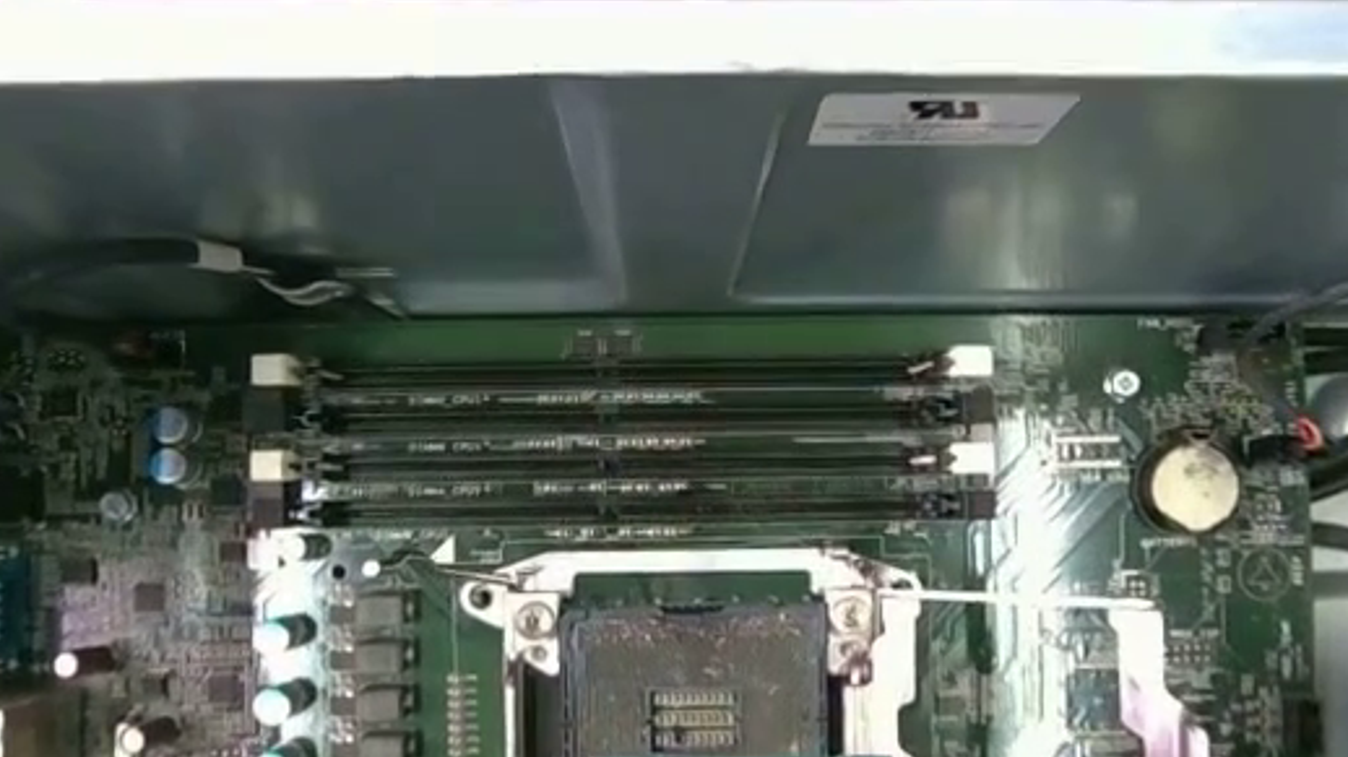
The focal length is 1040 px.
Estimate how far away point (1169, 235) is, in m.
0.18
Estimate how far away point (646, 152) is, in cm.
13.4
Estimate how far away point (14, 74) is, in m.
0.08
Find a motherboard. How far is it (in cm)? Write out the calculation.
Position in the image: (347, 586)
Endpoints: (63, 710), (1308, 651)
Apparent size = sqrt((1308 - 63)^2 + (710 - 651)^2) = 1246 px
Real size ≈ 28.1 cm
Depth = focal length * real size / apparent size = 1040 * 28.1 / 1246 = 23.5 cm
